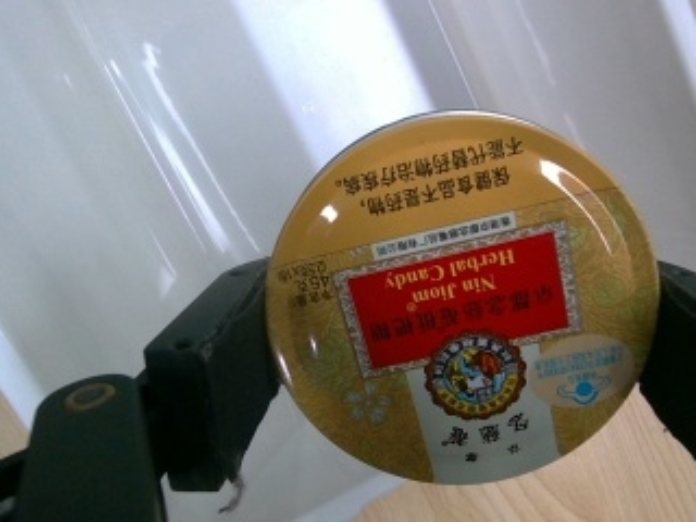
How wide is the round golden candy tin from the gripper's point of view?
About 6.5 cm, judging by the image.
